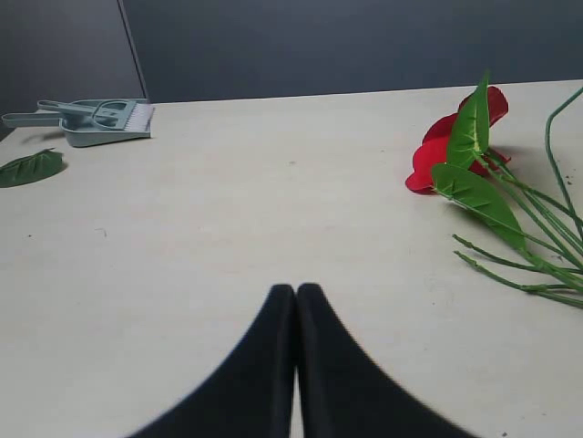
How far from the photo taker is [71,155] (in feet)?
1.785

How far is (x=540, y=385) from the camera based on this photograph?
0.270 meters

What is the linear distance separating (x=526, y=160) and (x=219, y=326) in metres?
0.368

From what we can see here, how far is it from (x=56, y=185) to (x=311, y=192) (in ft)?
0.902

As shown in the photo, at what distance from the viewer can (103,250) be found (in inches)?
15.51

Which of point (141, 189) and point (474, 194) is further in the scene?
point (141, 189)

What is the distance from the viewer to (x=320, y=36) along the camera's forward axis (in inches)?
29.86

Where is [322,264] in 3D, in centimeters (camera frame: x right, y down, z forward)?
(2.6, 5.3, 36.5)

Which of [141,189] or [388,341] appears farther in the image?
[141,189]

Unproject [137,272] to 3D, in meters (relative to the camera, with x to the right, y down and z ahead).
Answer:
(-0.125, 0.060, 0.369)

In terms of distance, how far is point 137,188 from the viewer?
47.5cm

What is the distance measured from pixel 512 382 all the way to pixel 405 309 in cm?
7.8

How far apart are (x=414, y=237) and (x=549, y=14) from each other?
1.770 feet

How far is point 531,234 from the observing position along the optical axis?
1.244 feet

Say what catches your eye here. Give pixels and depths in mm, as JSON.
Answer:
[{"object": "red flower", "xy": [435, 159], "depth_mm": 432}, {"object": "loose leaf", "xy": [32, 168], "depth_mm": 498}, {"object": "green dustpan", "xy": [100, 122], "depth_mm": 570}]

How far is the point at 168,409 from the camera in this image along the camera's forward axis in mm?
270

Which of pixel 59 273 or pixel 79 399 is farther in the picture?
pixel 59 273

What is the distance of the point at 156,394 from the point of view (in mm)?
278
